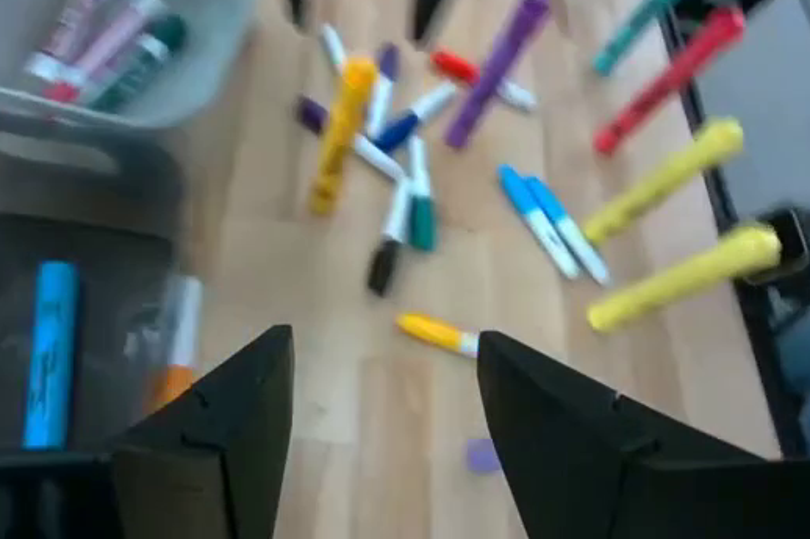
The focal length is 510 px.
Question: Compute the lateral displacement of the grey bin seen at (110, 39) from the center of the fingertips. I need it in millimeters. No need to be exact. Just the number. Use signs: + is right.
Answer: -165

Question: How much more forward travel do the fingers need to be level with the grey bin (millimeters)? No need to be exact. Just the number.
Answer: 260

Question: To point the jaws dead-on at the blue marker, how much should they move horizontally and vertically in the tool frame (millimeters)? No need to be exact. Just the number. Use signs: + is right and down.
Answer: [-158, 70]

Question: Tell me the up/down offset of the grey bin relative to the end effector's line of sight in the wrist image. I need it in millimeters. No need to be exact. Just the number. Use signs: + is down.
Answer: -80

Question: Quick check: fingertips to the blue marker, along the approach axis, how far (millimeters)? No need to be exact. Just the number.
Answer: 119

